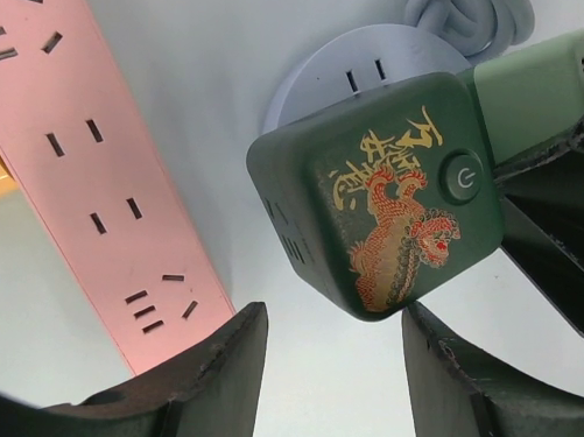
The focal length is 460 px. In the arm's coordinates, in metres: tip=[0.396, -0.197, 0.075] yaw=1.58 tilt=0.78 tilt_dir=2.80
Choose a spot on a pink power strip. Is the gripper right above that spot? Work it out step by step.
Pink power strip: pixel (43, 85)
Where the gripper would land: (289, 275)
Gap right in the picture ≈ -0.084 m
Gap up in the picture ≈ 0.074 m
Picture right, in the arm's axes = (cos(yaw), sin(yaw)) = (cos(1.58), sin(1.58)) = (-0.009, 1.000)
Picture up, in the arm's axes = (-sin(yaw), cos(yaw)) = (-1.000, -0.009)
Move = gap right × picture right + gap up × picture up = -0.084 × (-0.009, 1.000) + 0.074 × (-1.000, -0.009) = (-0.073, -0.085) m
Target = tip + move = (0.396, -0.197) + (-0.073, -0.085) = (0.323, -0.282) m
Distance to move = √((-0.073)² + (-0.085)²) = 0.112 m
Lined up (within 0.02 m)? 0.112 ≥ 0.02, so no
